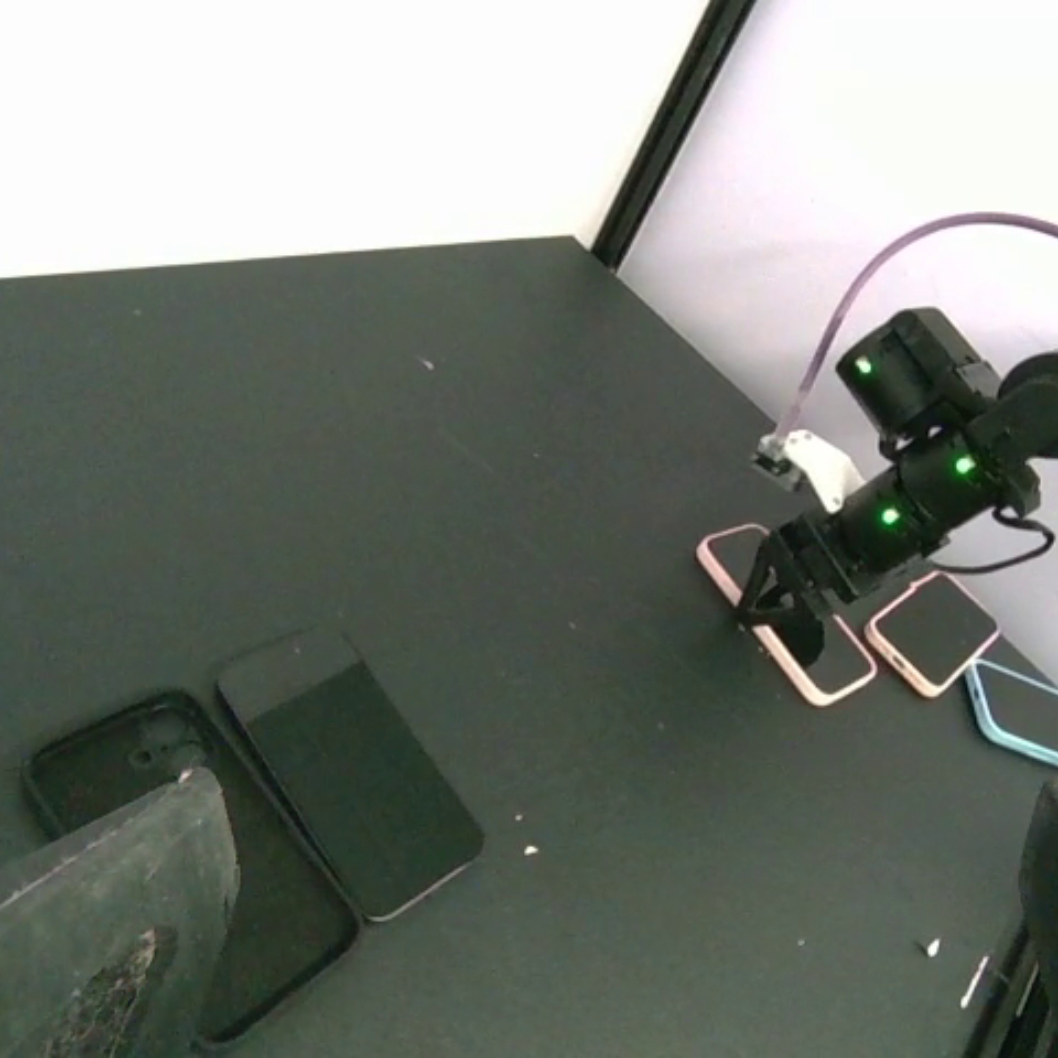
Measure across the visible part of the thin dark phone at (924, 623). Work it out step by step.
True span ≈ 7.4 cm
Endpoints: (901, 598), (966, 667)
Apparent span = sqrt((966 - 901)^2 + (667 - 598)^2) = 95 px
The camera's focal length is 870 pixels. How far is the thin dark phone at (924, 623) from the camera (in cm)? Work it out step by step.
Distance from the camera = focal length * true span / apparent span = 870 * 7.4 / 95 = 67.8 cm
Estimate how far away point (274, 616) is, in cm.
46.0
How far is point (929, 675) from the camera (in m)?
0.663
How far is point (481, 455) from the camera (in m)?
0.620
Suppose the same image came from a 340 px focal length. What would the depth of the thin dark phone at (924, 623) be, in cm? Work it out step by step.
Distance from the camera = focal length * true span / apparent span = 340 * 7.4 / 95 = 26.5 cm
